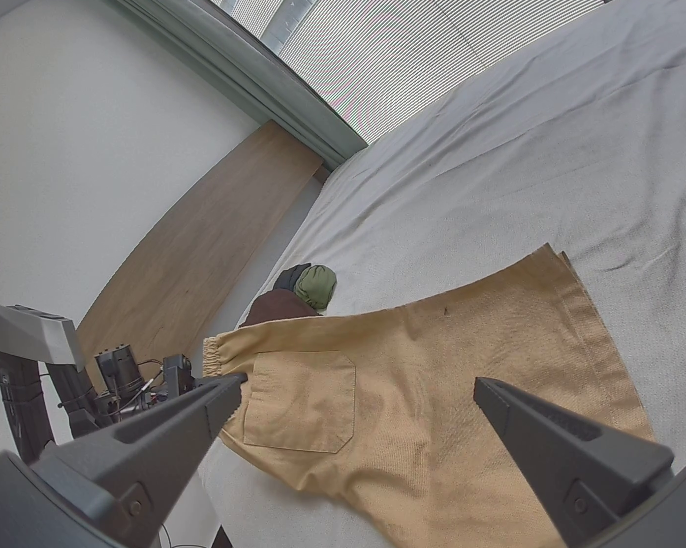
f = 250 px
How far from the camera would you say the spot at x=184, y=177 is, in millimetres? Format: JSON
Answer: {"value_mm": 988}
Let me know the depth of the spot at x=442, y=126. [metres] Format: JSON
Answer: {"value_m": 0.635}
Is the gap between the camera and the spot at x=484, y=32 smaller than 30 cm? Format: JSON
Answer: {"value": false}
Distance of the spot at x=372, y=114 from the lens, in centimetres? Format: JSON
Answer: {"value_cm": 114.8}
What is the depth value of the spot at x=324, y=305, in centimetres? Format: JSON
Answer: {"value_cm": 53.5}
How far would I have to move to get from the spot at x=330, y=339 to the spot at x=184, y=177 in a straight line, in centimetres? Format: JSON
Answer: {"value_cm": 109.1}
